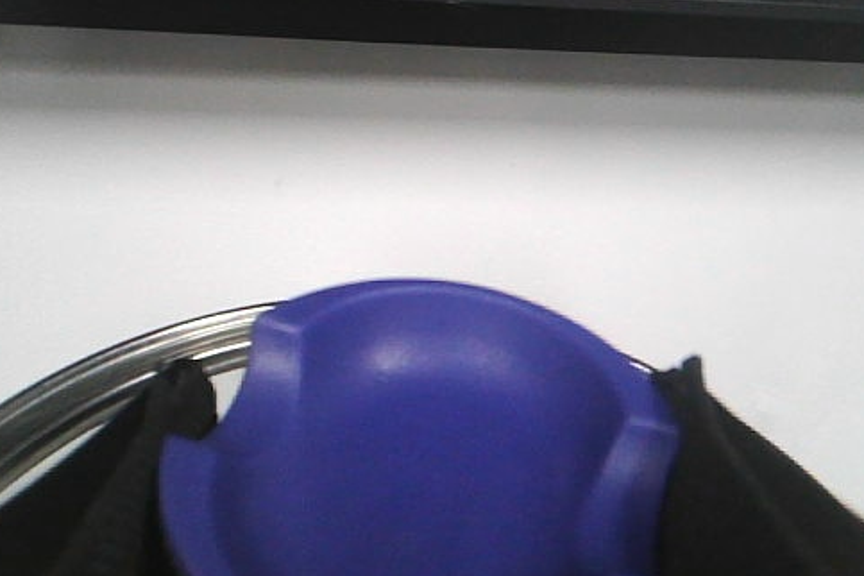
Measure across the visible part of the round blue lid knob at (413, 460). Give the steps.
Actual size ≈ 5.7 cm
Opposite edges: (163, 460), (671, 460)
Size in pixels = 671 - 163 = 508 px
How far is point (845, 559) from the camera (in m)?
0.07
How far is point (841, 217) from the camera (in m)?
0.45
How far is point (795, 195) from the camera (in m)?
0.44
